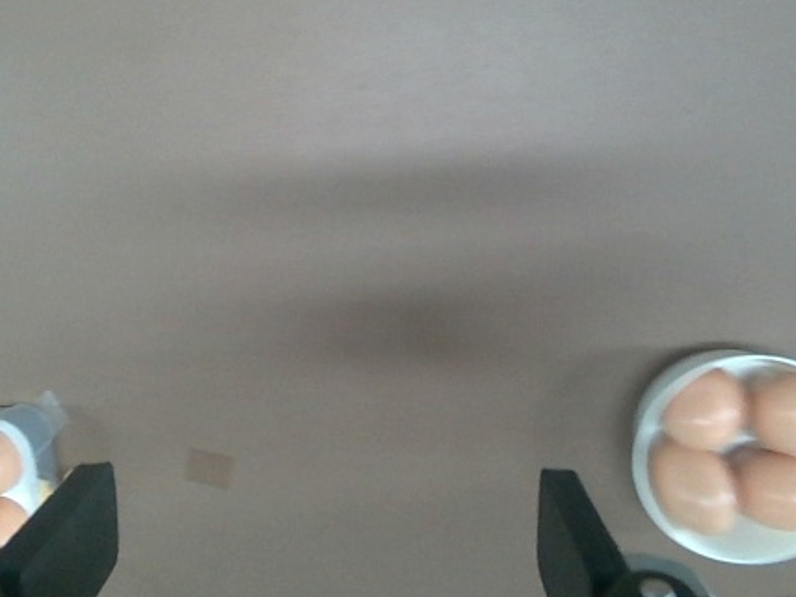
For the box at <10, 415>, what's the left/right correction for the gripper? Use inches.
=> Left 8.7 inches
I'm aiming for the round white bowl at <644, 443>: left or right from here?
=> Right
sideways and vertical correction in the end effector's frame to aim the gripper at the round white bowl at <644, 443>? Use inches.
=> Right 6.2 inches, down 3.5 inches
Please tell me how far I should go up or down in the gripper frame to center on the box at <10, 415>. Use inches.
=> Down 3.7 inches
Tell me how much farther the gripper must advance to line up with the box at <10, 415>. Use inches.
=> 11.0 inches
